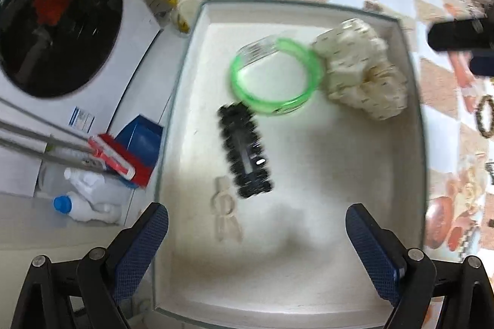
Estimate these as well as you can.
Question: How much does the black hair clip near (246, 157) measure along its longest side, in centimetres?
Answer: 7.8 cm

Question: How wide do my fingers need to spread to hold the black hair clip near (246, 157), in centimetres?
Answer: 2.9 cm

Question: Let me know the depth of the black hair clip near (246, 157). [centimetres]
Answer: 18.7 cm

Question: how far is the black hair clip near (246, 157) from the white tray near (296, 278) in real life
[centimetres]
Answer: 11.1 cm

